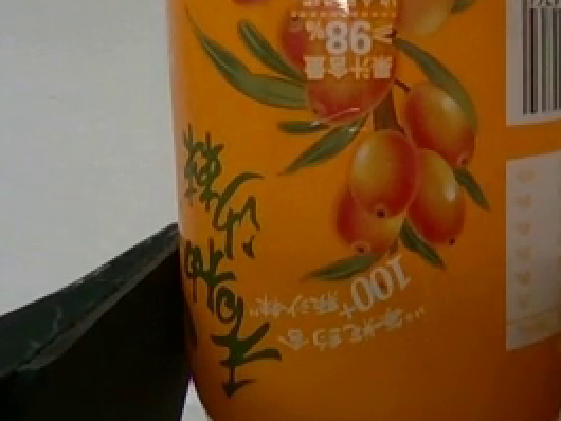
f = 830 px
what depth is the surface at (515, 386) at The camera is 10.9 cm from the surface at (515, 386).
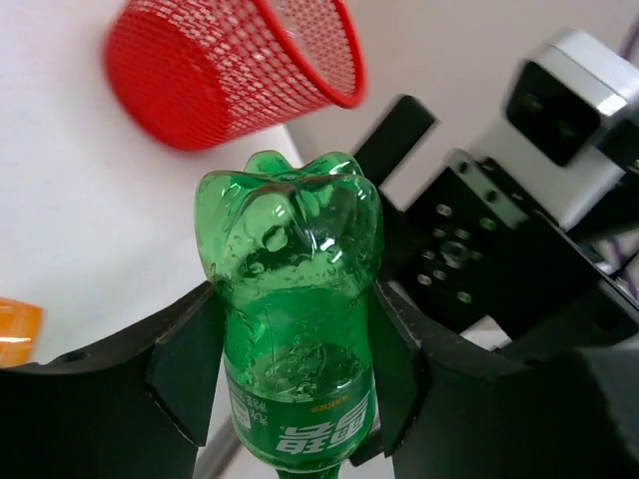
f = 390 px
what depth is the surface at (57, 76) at The camera is 37.2 cm from the surface at (57, 76).
